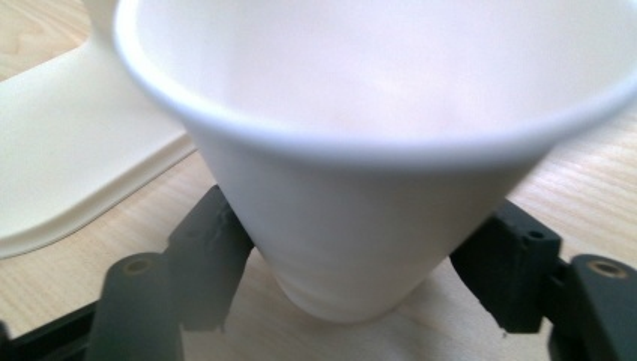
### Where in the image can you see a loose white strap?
no loose white strap visible

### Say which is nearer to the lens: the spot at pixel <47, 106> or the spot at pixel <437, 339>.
spot at pixel <437, 339>

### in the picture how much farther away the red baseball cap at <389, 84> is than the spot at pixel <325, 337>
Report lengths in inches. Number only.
not visible

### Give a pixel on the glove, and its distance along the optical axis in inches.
not in this picture

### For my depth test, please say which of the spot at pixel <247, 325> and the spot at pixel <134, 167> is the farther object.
spot at pixel <134, 167>

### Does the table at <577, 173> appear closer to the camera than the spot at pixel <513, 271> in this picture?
nope

